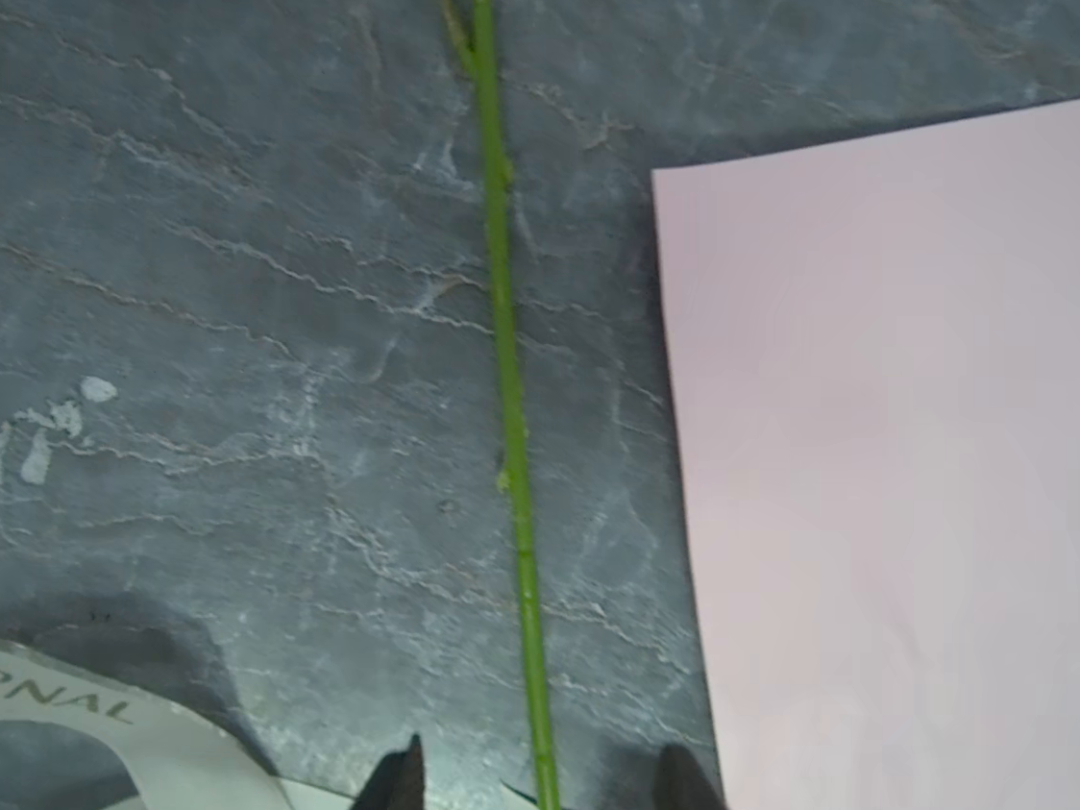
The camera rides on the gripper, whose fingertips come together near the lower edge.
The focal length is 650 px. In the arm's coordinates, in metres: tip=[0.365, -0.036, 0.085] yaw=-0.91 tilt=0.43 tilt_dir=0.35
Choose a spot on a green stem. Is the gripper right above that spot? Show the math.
Green stem: pixel (497, 168)
Going straight down, the gripper lands at: (476, 613)
Gap right in the picture ≈ 0.006 m
Gap up in the picture ≈ 0.103 m
Picture right, in the arm's axes = (cos(yaw), sin(yaw)) = (cos(-0.91), sin(-0.91)) = (0.614, -0.790)
Picture up, in the arm's axes = (-sin(yaw), cos(yaw)) = (0.790, 0.614)
Move = gap right × picture right + gap up × picture up = 0.006 × (0.614, -0.790) + 0.103 × (0.790, 0.614) = (0.085, 0.059) m
New position = tip + move = (0.365, -0.036) + (0.085, 0.059) = (0.450, 0.023) m
Distance to move = √(0.085² + 0.059²) = 0.103 m
Lined up (within 0.02 m)? 0.103 ≥ 0.02, so no
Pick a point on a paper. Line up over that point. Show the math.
Paper: pixel (1047, 348)
Going straight down, the gripper lands at: (476, 613)
Gap right in the picture ≈ 0.158 m
Gap up in the picture ≈ 0.063 m
Picture right, in the arm's axes = (cos(yaw), sin(yaw)) = (cos(-0.91), sin(-0.91)) = (0.614, -0.790)
Picture up, in the arm's axes = (-sin(yaw), cos(yaw)) = (0.790, 0.614)
Move = gap right × picture right + gap up × picture up = 0.158 × (0.614, -0.790) + 0.063 × (0.790, 0.614) = (0.147, -0.086) m
New position = tip + move = (0.365, -0.036) + (0.147, -0.086) = (0.512, -0.122) m
Distance to move = √(0.147² + (-0.086)²) = 0.170 m
Lined up before moving (within 0.02 m)? 0.170 ≥ 0.02, so no
